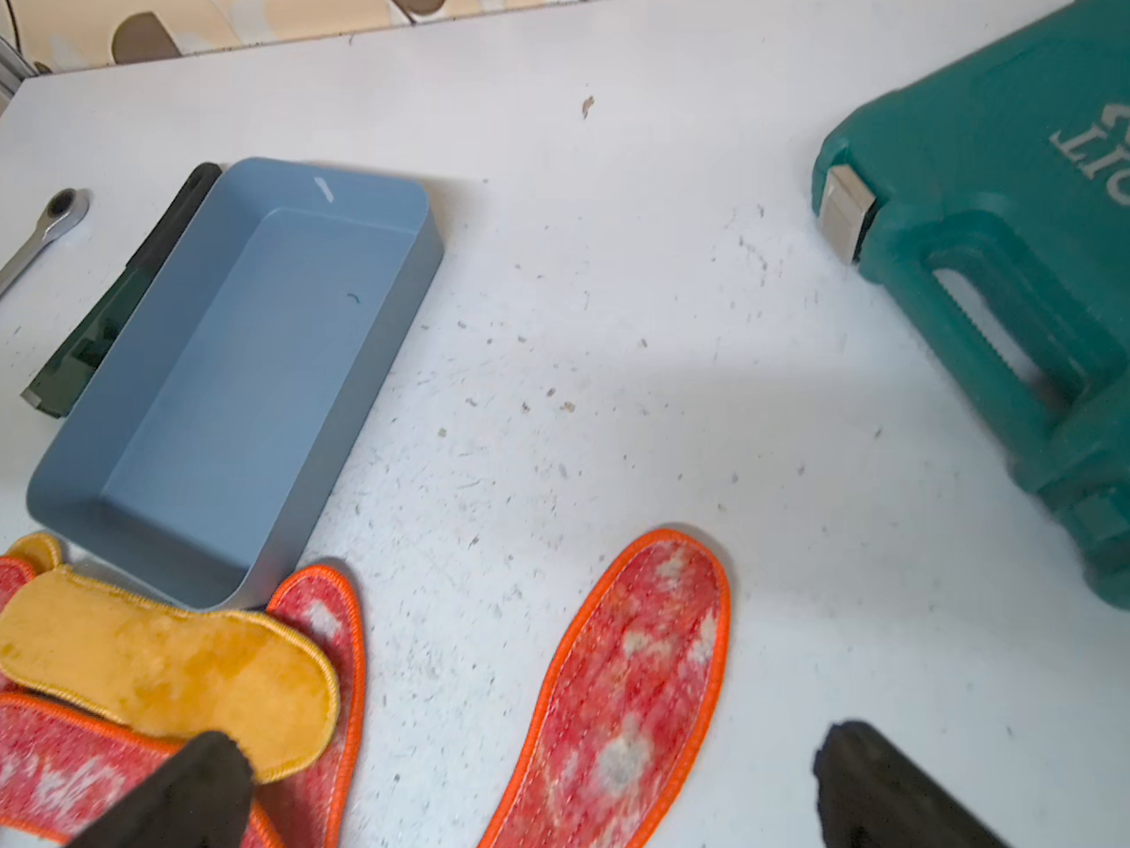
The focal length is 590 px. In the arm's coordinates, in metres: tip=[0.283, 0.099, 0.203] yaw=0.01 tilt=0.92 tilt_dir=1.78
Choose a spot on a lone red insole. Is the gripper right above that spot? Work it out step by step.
Lone red insole: at (613, 737)
Where the gripper would land: (630, 738)
Gap right in the picture ≈ -0.008 m
Gap up in the picture ≈ 0.000 m
Picture right, in the arm's axes = (cos(yaw), sin(yaw)) = (cos(0.01), sin(0.01)) = (1.000, 0.010)
Picture up, in the arm's axes = (-sin(yaw), cos(yaw)) = (-0.010, 1.000)
Move = gap right × picture right + gap up × picture up = -0.008 × (1.000, 0.010) + 0.000 × (-0.010, 1.000) = (-0.008, 0.000) m
Goal = tip + move = (0.283, 0.099) + (-0.008, 0.000) = (0.275, 0.099) m
Length of the move = √((-0.008)² + 0.000²) = 0.008 m
Lined up (within 0.02 m)? 0.008 < 0.02, so yes
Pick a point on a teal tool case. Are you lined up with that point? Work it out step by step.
Teal tool case: at (1121, 282)
Where the gripper would land: (630, 738)
Gap right in the picture ≈ 0.208 m
Gap up in the picture ≈ 0.156 m
Picture right, in the arm's axes = (cos(yaw), sin(yaw)) = (cos(0.01), sin(0.01)) = (1.000, 0.010)
Picture up, in the arm's axes = (-sin(yaw), cos(yaw)) = (-0.010, 1.000)
Move = gap right × picture right + gap up × picture up = 0.208 × (1.000, 0.010) + 0.156 × (-0.010, 1.000) = (0.206, 0.158) m
Goal = tip + move = (0.283, 0.099) + (0.206, 0.158) = (0.489, 0.257) m
Length of the move = √(0.206² + 0.158²) = 0.260 m
Lined up (within 0.02 m)? 0.260 ≥ 0.02, so no
